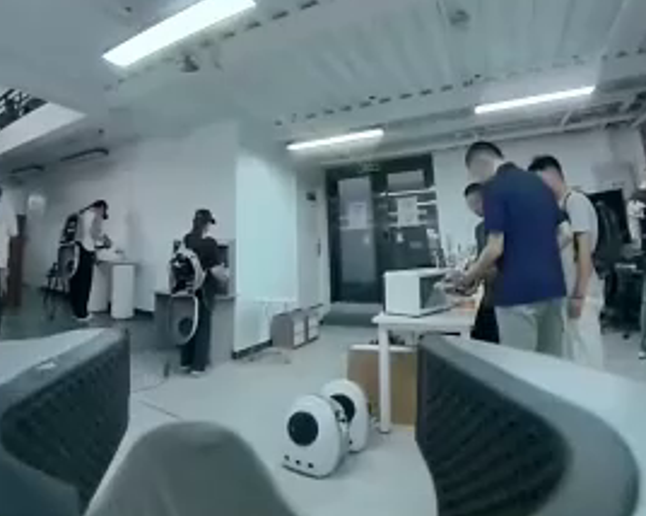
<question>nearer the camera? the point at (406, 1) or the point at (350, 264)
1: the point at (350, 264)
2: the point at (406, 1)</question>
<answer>2</answer>
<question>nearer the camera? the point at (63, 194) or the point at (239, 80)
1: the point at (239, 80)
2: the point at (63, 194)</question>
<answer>1</answer>
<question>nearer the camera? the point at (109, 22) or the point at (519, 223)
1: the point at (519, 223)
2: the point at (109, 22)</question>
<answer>1</answer>
